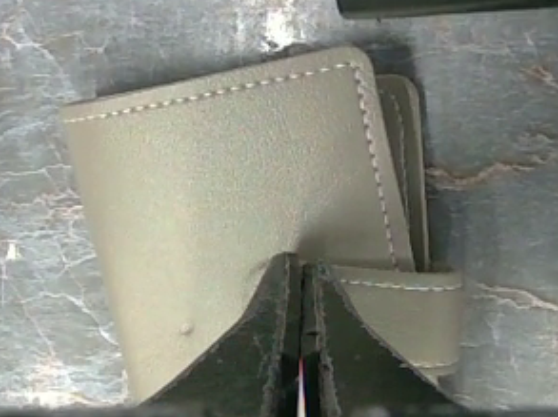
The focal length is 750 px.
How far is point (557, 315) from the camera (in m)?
0.160
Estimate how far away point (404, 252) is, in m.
0.156
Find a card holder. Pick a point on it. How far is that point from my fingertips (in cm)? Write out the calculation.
Where the fingertips would meet: pixel (300, 275), depth ≈ 14.9 cm
Card holder: pixel (219, 174), depth ≈ 16.2 cm
Forward = object depth − fingertip depth = 16.2 − 14.9 = 1.3 cm
Right of the fingertips ≈ -1.8 cm
Down from the fingertips ≈ -2.0 cm
Distance = √(forward² + right² + down²) = √(1.3² + (-1.8)² + (-2.0)²) = 3.0 cm
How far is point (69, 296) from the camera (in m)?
0.197
